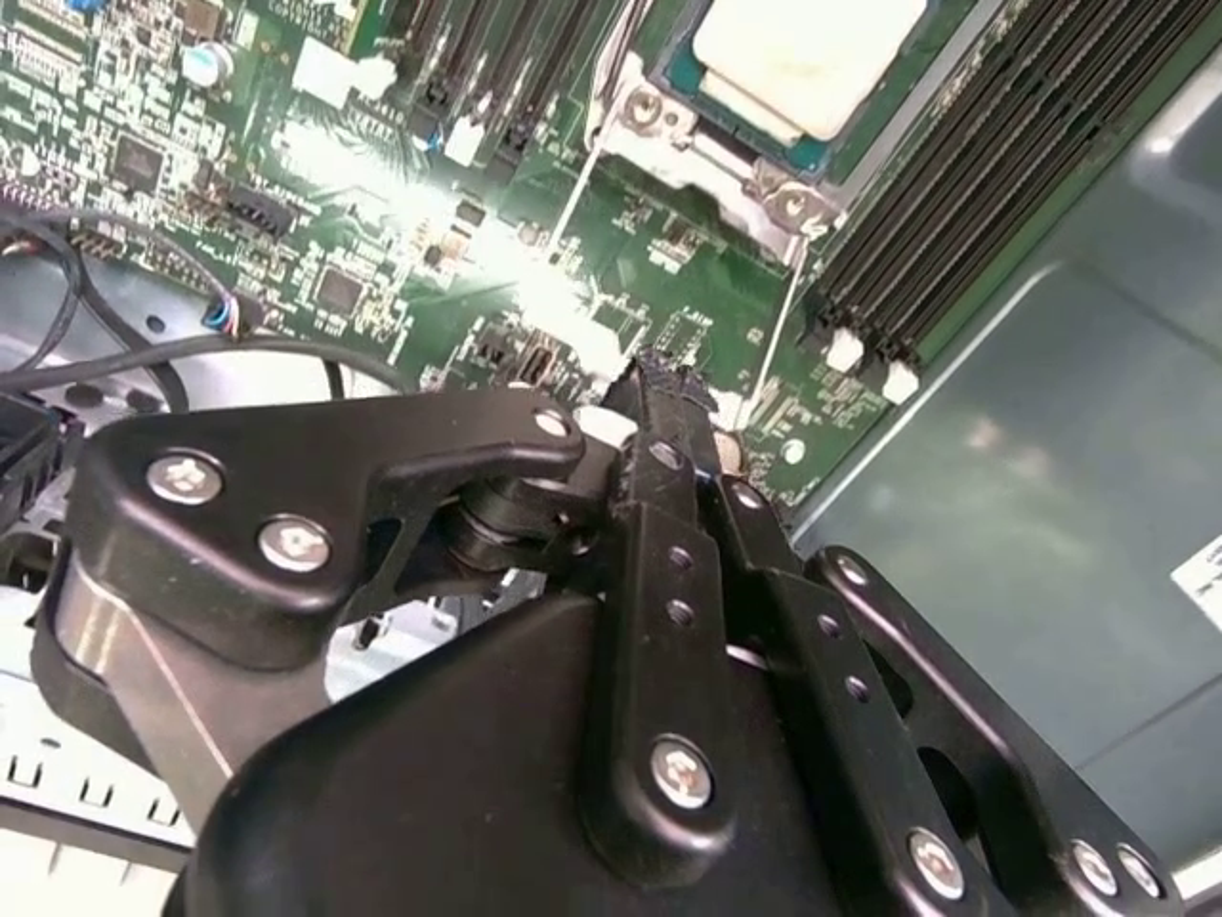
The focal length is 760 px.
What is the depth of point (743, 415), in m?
0.24
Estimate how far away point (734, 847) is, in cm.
6.6
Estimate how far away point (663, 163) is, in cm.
18.7
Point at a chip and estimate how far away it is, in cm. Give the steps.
Position in the image: (138, 163)
Opposite edges: (113, 158), (161, 170)
Size in pixels = √((161 − 113)² + (170 − 158)²) = 49 px
Actual size ≈ 1.2 cm
Depth = focal length × actual size / size in pixels = 760 × 1.2 / 49 = 18.6 cm
